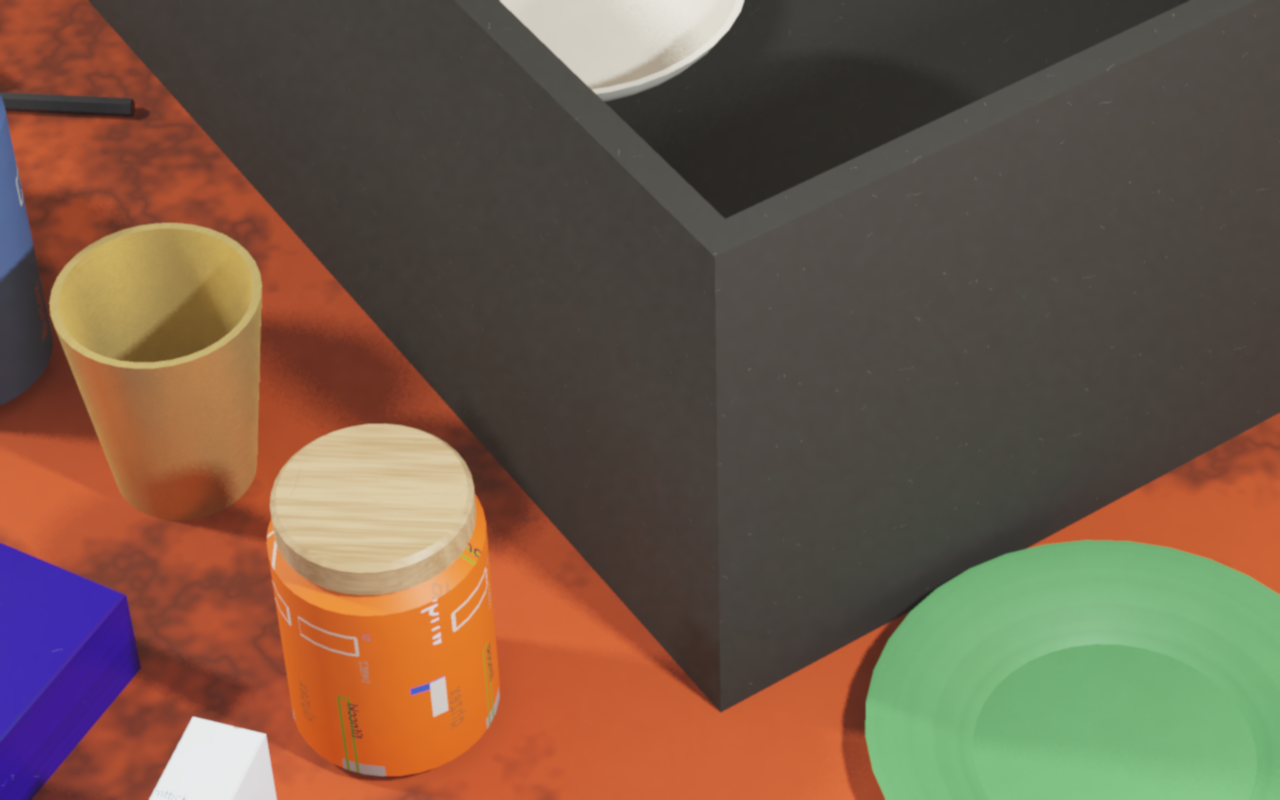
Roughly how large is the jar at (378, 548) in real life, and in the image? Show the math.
True size ≈ 12.4 cm
Edges: (359, 425), (413, 773)
Size in the image = √((413 − 359)² + (773 − 425)²) = 352 px
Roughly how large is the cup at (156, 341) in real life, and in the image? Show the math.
True size ≈ 11.1 cm
Edges: (156, 223), (156, 517)
Size in the image = 517 − 223 = 294 px
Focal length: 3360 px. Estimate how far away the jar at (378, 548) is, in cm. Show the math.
Distance = focal length × true size / size in the image = 3360 × 12.4 / 352 = 118.4 cm
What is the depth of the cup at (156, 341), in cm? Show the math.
Distance = focal length × true size / size in the image = 3360 × 11.1 / 294 = 126.9 cm
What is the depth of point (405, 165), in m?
1.231
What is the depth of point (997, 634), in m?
1.199
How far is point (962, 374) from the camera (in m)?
1.149
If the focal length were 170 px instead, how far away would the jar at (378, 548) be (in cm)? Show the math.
Distance = focal length × true size / size in the image = 170 × 12.4 / 352 = 6.0 cm
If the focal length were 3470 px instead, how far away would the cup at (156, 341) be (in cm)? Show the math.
Distance = focal length × true size / size in the image = 3470 × 11.1 / 294 = 131.0 cm
